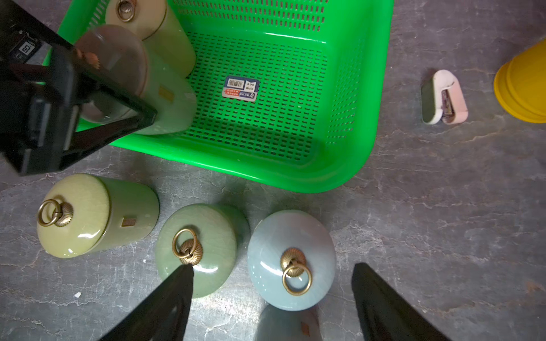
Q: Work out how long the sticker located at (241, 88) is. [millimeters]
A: close to 55 millimetres
